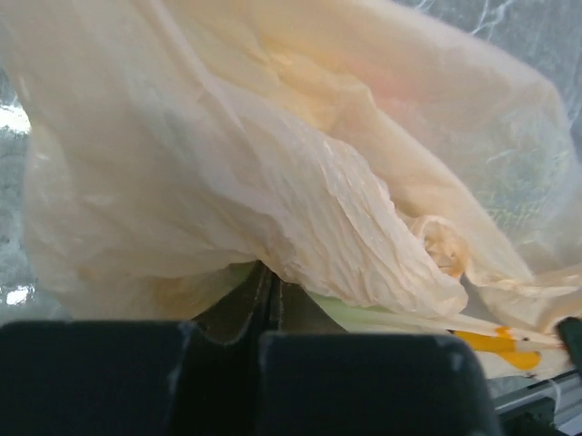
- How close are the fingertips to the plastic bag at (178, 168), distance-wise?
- 2.1 inches
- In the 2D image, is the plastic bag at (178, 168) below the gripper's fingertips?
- no
